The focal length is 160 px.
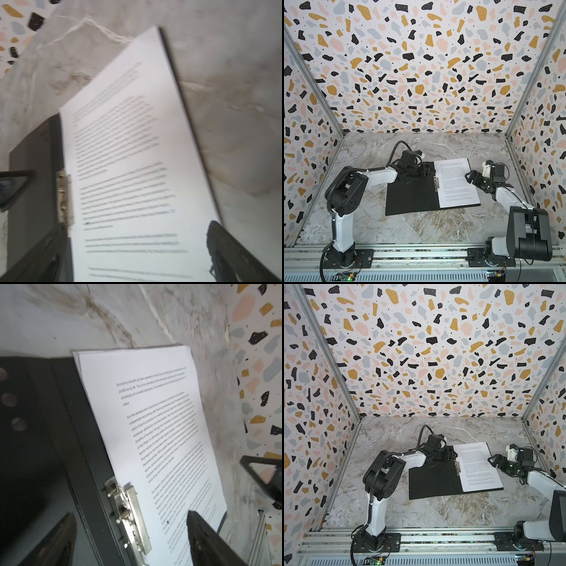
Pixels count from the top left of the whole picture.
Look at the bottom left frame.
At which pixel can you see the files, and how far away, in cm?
[153, 420], 19.4 cm

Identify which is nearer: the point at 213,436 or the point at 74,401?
the point at 74,401

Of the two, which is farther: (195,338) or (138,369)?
(195,338)

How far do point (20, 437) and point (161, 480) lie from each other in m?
0.151

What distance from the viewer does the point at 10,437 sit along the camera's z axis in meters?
0.093

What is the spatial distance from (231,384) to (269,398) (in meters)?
0.156

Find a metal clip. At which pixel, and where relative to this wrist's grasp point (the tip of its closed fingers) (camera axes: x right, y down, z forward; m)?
[127, 516], offset (-0.008, 0.029, 0.059)

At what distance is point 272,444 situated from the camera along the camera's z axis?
0.519 meters

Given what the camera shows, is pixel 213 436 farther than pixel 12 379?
Yes

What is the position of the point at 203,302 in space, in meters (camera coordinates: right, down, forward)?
(0.129, -0.241, 0.351)

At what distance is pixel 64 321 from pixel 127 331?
7.2 centimetres

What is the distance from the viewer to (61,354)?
12.4cm

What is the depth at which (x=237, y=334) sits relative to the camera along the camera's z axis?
0.521 meters

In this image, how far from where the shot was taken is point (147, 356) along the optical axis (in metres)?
0.200

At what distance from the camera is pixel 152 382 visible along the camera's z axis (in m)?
0.200

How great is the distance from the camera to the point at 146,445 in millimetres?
180

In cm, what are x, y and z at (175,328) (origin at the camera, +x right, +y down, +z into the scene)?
(5.4, -14.2, 25.9)

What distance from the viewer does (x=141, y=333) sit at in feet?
0.650

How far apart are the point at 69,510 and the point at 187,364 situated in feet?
0.849
